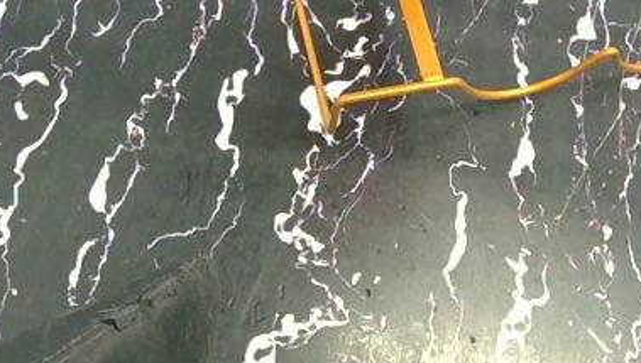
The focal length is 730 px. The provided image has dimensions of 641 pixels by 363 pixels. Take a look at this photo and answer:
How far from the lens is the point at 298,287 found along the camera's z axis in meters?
0.41

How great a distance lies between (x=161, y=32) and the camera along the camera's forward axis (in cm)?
45.6

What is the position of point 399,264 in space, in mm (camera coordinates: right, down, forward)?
(46, 47, 411)

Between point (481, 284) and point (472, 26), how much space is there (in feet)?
0.56

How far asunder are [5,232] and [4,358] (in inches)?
13.10

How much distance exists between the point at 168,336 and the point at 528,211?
331 mm

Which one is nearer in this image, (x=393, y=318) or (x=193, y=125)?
(x=393, y=318)

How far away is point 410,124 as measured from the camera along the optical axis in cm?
44.2

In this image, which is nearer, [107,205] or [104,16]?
[107,205]

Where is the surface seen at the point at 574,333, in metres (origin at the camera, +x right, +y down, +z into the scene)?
(0.145, 0.087, 0.399)

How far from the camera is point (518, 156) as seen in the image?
437mm

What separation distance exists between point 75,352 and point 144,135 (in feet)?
1.11

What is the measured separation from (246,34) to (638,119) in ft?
0.84

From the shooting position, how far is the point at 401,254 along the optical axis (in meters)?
0.41

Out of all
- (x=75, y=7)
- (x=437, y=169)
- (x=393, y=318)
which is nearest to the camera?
(x=393, y=318)

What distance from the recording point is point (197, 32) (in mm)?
457

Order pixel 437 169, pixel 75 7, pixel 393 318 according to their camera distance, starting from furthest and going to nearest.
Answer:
1. pixel 75 7
2. pixel 437 169
3. pixel 393 318

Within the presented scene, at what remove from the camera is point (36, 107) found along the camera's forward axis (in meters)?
0.44

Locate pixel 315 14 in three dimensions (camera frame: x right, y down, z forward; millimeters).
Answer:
(-1, -105, 465)

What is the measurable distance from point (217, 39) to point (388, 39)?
0.10 m

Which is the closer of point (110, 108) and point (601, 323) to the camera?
point (601, 323)

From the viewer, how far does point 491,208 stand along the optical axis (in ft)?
1.39

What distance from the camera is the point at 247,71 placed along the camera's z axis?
449 mm
